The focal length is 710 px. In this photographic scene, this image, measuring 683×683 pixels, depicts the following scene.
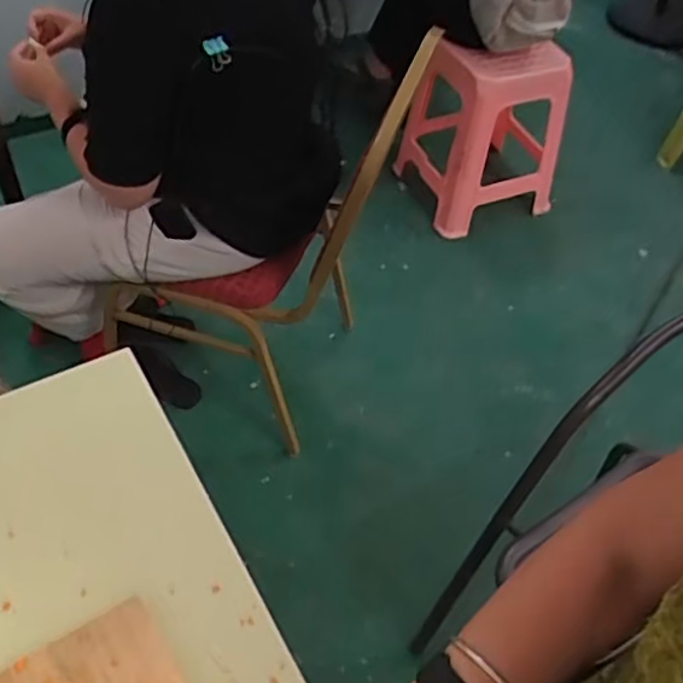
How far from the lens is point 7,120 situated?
1.977 m

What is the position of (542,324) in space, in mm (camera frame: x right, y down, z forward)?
(497, -43, 1748)

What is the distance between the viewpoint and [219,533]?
67.3 centimetres

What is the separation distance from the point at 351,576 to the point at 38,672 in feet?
2.661

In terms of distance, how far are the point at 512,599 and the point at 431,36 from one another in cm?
78.0

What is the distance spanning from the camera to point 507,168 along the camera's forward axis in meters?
1.980

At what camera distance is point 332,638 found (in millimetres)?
1251

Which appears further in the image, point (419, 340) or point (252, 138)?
point (419, 340)

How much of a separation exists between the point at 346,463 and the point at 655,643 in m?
1.180

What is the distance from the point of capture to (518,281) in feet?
5.940

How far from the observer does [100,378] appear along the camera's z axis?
0.760 m

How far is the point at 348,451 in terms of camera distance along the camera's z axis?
58.86 inches

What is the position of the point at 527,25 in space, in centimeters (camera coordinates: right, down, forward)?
(38.9, -65.8, 147.3)

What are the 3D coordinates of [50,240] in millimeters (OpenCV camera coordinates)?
(-462, -160, 1120)

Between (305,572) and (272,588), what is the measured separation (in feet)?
0.221

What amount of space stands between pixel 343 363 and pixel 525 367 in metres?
0.433

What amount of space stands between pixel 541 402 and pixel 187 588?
114.7cm

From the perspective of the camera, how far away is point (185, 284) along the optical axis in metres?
1.206

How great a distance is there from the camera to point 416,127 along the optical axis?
1.907m

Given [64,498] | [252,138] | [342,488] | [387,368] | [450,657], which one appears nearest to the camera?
[450,657]

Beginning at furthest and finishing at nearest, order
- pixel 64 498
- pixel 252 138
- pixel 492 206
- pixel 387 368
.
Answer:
pixel 492 206 > pixel 387 368 > pixel 252 138 > pixel 64 498

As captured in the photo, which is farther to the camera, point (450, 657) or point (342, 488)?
point (342, 488)

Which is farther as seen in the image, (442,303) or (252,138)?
(442,303)
